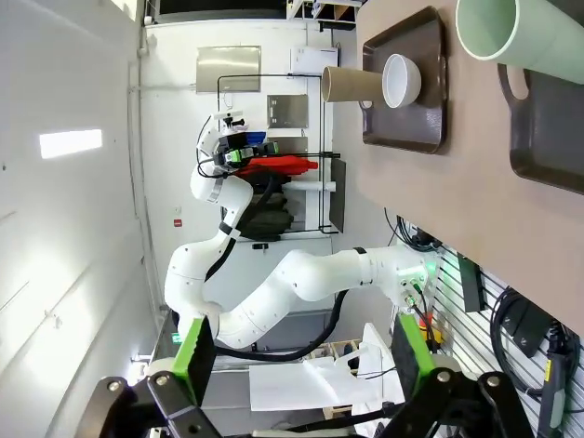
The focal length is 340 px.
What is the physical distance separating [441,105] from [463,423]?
575 mm

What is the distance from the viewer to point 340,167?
4260 mm

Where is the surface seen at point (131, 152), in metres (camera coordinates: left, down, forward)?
(1.985, -0.836, 3.810)

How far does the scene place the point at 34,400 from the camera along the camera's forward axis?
1.401 metres

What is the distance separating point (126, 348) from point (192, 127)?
2.769 m

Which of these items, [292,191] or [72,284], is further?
[292,191]

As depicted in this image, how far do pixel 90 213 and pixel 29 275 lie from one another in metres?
1.106

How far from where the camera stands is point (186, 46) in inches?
148.28

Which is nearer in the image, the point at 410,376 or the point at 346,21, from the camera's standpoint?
the point at 410,376

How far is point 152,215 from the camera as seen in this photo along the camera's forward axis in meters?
4.376

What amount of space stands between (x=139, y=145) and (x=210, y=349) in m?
4.489

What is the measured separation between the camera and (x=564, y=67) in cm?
21.6

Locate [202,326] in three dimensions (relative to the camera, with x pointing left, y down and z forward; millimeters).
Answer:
(35, 42, 125)

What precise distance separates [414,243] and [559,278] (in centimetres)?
58.2

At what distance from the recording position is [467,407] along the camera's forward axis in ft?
0.269

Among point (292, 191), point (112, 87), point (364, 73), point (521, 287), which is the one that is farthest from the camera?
point (292, 191)

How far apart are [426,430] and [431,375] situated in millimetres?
23

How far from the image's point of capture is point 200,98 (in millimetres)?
3985

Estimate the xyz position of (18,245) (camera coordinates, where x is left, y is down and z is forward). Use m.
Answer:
(1.621, 0.146, 1.525)

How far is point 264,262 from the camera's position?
15.910 ft

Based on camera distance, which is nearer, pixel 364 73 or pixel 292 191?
pixel 364 73

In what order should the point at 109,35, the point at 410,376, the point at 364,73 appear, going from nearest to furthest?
the point at 410,376
the point at 364,73
the point at 109,35

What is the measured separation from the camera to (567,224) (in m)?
0.304
